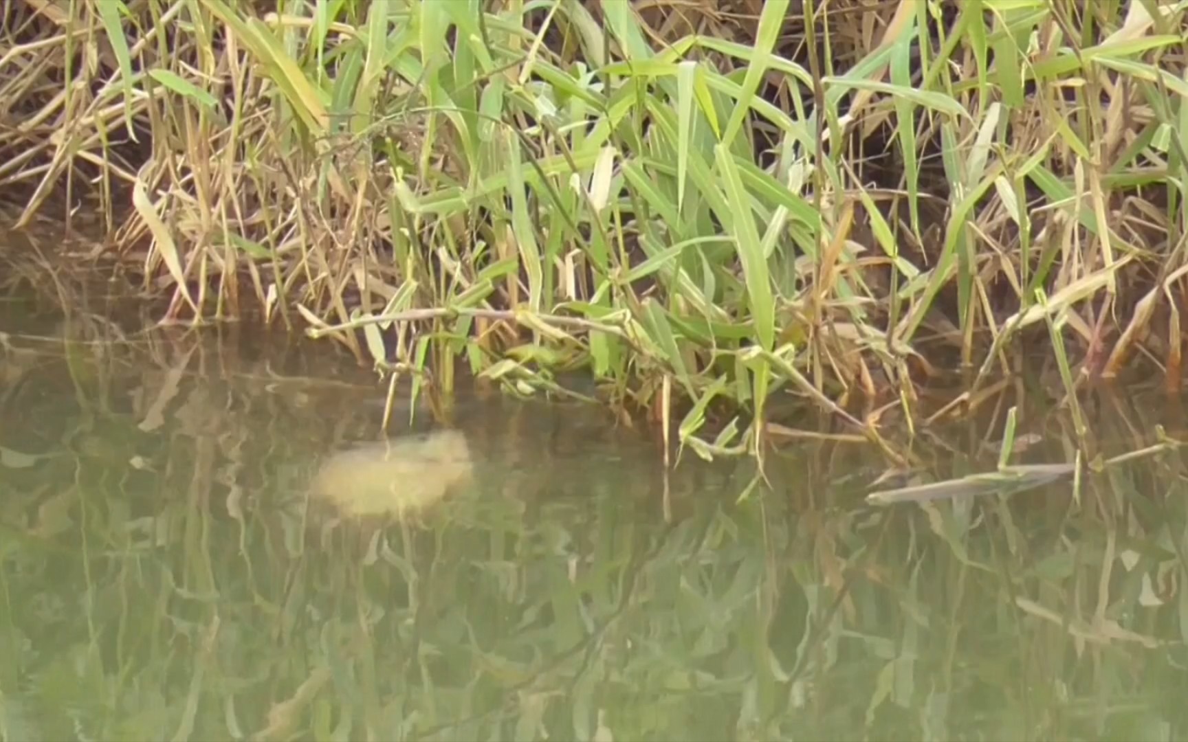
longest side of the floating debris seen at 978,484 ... 1 foot
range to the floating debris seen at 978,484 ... 12 feet
